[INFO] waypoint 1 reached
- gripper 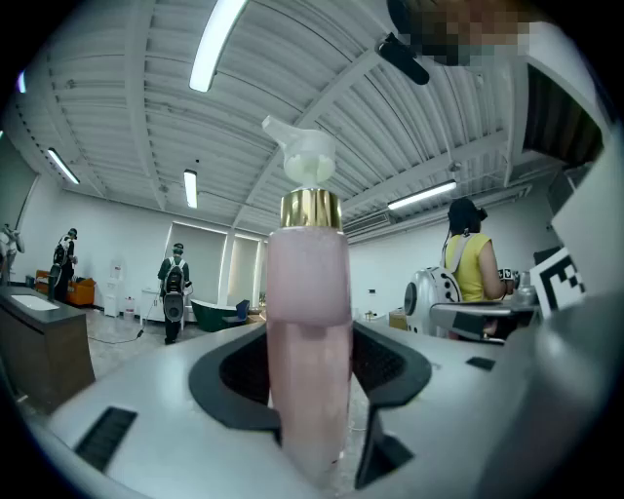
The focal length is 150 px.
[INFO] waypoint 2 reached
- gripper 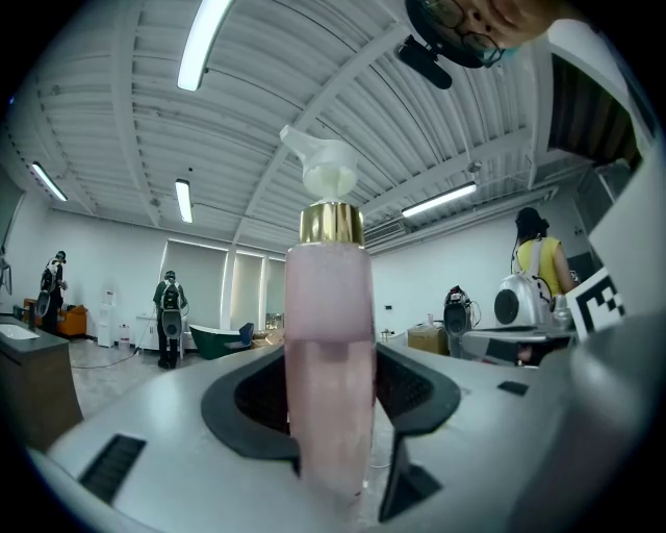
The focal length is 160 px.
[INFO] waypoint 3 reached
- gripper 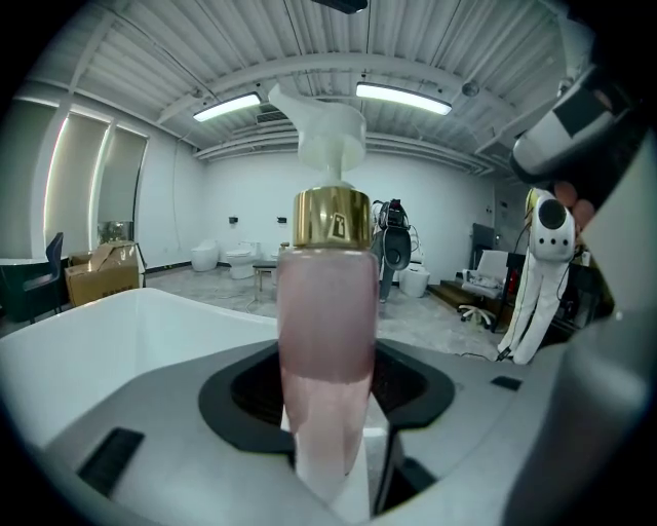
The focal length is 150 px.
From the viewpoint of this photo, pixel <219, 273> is 276 cm away.
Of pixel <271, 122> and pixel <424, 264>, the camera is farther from pixel <424, 264>.
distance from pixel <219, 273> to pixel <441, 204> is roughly 475 cm
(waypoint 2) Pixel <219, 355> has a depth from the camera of 261 cm.
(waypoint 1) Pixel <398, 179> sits 219 cm from the camera.
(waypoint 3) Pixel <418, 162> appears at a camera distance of 258 cm.
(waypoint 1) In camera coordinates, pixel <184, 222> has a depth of 339 cm.
